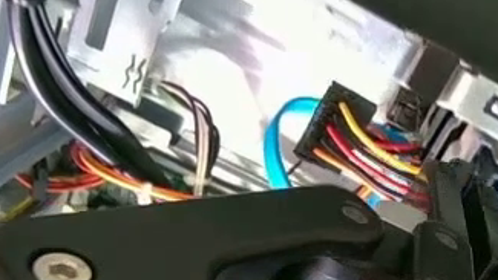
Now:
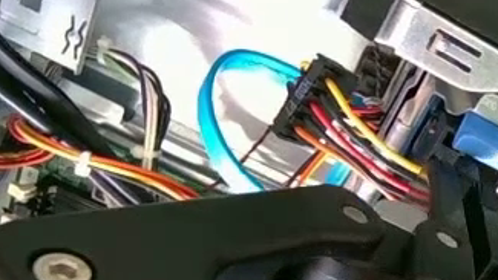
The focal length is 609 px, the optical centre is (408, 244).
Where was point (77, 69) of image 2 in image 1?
[136, 103]
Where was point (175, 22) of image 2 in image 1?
[221, 52]
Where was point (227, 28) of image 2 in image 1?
[267, 57]
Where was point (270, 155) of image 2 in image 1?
[307, 177]
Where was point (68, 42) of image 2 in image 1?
[128, 77]
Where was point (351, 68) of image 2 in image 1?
[387, 96]
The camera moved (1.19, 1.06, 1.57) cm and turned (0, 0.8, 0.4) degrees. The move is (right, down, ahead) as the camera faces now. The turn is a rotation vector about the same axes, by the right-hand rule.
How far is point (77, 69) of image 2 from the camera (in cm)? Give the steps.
In image 1: (136, 103)
Lens distortion: small
Corrected for the turn = (136, 103) rotated by (0, -0.8, -0.4) degrees = (125, 104)
Parallax in x = 125 - 77 = 48 px
Pixels from centre = 125 - 408 = -283 px
Depth = (focal length · move right - pixels from centre · move ahead) / parallax = (609 · 1.19 - (-283) · 1.57) / 48 = (724.71 - (-444.31)) / 48 = 1169.02 / 48 = 24.4 cm
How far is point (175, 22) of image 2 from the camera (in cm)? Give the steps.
In image 1: (221, 52)
Lens distortion: small
Corrected for the turn = (221, 52) rotated by (0, -0.8, -0.4) degrees = (210, 52)
Parallax in x = 210 - 175 = 35 px
Pixels from centre = 210 - 408 = -198 px
Depth = (focal length · move right - pixels from centre · move ahead) / parallax = (609 · 1.19 - (-198) · 1.57) / 35 = (724.71 - (-310.86)) / 35 = 1035.57 / 35 = 29.6 cm
